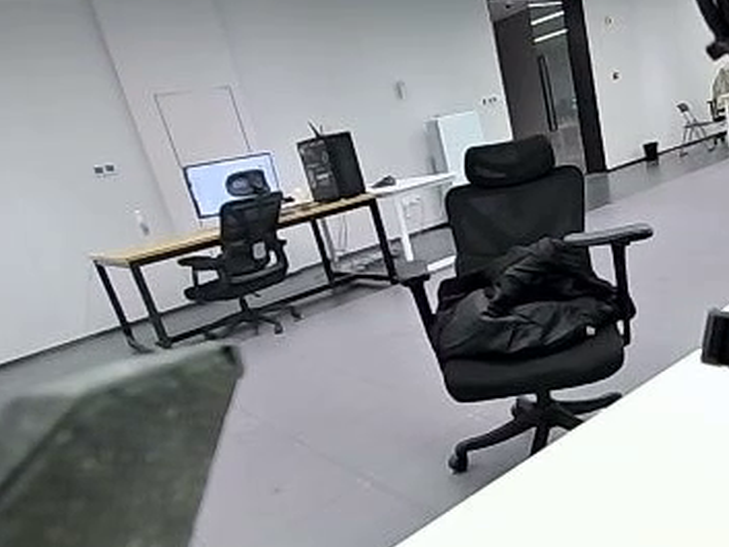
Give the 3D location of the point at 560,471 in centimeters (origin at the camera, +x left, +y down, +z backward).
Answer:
(-16.0, 16.3, -48.3)

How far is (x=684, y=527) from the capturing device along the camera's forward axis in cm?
38.6

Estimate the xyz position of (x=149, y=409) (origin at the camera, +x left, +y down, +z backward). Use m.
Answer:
(0.024, 0.016, -0.075)

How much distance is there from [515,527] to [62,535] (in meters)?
0.43

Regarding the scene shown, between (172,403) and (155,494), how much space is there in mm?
11

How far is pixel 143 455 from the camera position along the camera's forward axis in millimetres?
73

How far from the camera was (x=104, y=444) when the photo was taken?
0.07 meters

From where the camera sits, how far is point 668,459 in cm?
46.2

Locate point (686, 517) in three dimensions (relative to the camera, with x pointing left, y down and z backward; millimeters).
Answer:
(-223, 170, -395)

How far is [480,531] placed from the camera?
0.44m

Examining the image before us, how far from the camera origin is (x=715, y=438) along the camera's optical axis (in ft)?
1.55

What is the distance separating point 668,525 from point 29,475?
0.44 metres

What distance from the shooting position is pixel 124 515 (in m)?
0.07

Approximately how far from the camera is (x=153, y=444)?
7.5cm

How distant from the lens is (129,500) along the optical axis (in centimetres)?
7.0
